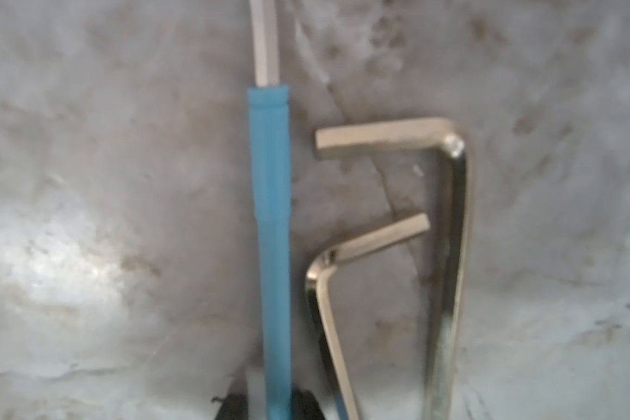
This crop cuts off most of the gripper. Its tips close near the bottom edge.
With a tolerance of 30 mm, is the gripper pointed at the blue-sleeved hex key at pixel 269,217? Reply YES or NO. NO.
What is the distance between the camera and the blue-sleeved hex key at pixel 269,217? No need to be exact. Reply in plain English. Depth: 72 mm.
